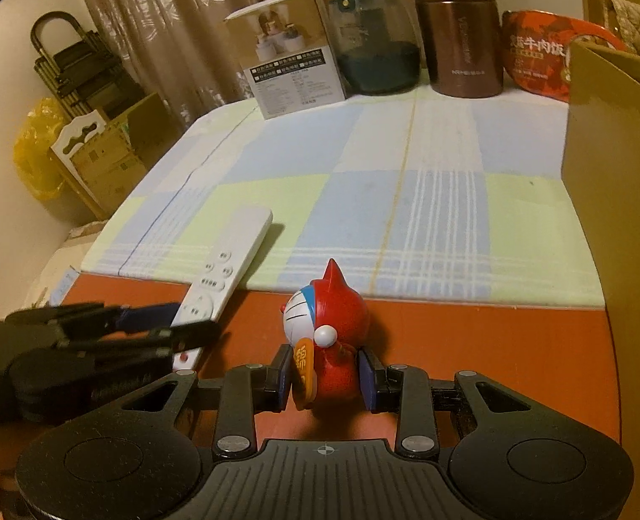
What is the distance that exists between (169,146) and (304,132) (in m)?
0.92

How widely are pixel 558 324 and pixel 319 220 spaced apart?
0.20 meters

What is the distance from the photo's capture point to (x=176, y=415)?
0.06 m

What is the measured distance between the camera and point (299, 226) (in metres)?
0.27

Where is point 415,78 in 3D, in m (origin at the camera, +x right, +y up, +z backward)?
(0.140, 0.273, -0.397)

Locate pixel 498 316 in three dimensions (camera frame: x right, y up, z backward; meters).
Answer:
(0.106, -0.032, -0.164)

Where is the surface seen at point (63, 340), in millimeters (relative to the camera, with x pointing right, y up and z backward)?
(-142, -42, -127)

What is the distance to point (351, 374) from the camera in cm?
12.1

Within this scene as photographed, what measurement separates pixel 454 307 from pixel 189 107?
69.49 inches

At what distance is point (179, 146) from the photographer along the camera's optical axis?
1.703 ft

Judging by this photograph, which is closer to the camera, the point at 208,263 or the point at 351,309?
the point at 351,309

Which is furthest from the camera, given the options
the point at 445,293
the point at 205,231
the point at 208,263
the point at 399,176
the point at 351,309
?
the point at 205,231

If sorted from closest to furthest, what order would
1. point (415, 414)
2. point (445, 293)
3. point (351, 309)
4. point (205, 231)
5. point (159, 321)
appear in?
point (415, 414)
point (351, 309)
point (445, 293)
point (159, 321)
point (205, 231)

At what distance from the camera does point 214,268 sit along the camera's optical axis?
0.24 meters

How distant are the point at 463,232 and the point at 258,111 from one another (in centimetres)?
43.2

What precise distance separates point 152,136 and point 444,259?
113.3 centimetres

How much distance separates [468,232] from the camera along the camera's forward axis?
20.9 centimetres

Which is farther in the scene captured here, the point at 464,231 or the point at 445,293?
the point at 464,231

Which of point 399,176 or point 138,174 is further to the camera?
point 138,174

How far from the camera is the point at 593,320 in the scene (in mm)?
136

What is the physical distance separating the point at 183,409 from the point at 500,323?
0.17 meters

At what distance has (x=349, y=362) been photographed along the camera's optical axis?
4.85 inches

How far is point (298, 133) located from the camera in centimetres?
39.3
